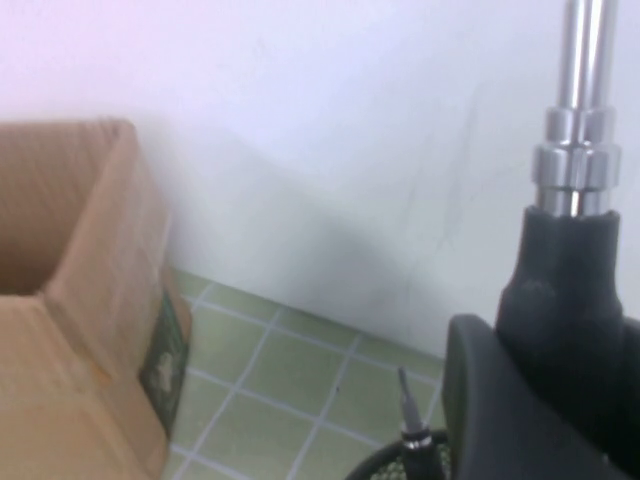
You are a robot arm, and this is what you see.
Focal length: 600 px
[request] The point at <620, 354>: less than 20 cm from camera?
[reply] Yes
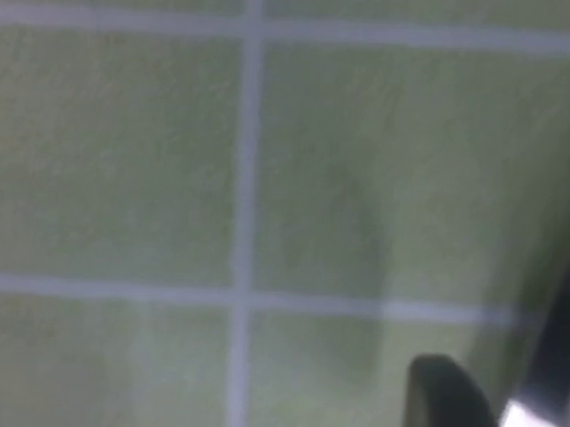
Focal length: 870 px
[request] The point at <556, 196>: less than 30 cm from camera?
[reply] Yes
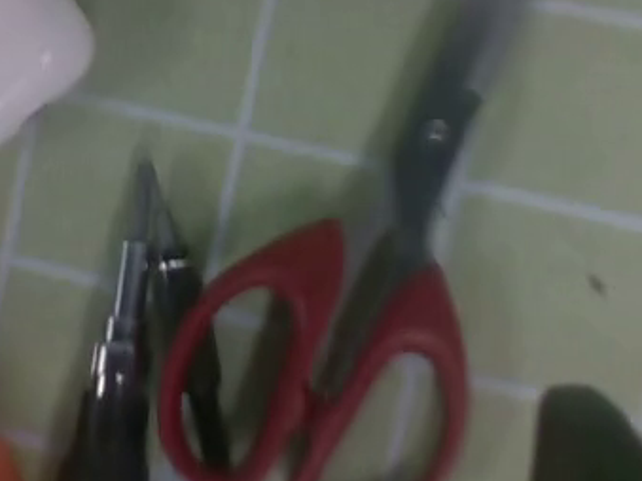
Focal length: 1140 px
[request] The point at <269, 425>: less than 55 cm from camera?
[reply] Yes
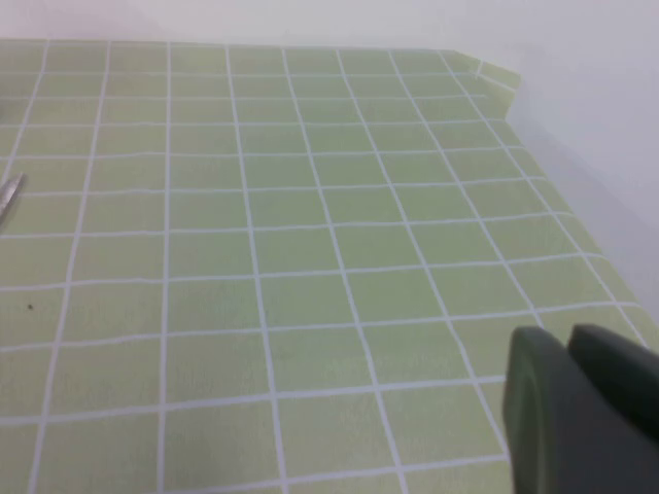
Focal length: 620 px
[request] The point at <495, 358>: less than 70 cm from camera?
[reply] Yes
